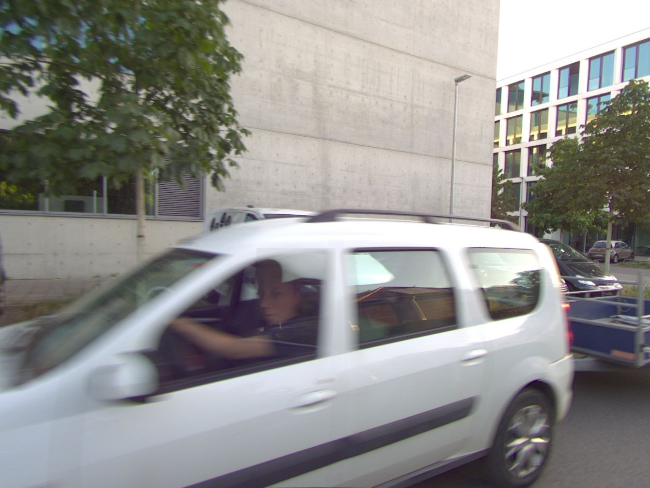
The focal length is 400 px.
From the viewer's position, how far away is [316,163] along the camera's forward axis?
43.1ft

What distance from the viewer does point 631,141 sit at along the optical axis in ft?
37.4

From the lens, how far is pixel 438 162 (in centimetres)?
1580

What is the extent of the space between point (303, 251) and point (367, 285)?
55.0 inches

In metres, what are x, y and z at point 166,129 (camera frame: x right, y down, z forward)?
(-1.73, -1.20, 4.35)

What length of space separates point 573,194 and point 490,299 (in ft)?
37.9

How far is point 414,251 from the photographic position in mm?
2270

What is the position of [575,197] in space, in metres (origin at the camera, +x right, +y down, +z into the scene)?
(6.85, -1.21, 11.07)

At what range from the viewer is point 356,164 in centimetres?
1394

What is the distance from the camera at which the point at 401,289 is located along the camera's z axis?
6.90 ft

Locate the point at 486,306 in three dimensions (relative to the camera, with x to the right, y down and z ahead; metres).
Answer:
(1.07, 0.39, 2.66)

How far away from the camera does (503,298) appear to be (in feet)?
8.25

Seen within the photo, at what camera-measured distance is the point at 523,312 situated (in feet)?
8.28

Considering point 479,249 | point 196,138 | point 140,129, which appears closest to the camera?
point 479,249

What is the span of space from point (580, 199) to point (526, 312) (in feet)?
36.3

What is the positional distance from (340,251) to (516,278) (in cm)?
132

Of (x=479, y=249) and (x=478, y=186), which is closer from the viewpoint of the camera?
(x=479, y=249)

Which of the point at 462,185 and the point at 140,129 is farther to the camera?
the point at 462,185

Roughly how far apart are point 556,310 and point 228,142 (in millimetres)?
5034

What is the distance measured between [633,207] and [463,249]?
41.4ft

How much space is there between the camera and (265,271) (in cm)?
203

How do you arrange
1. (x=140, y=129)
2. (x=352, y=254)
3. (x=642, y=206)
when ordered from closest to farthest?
(x=352, y=254)
(x=140, y=129)
(x=642, y=206)
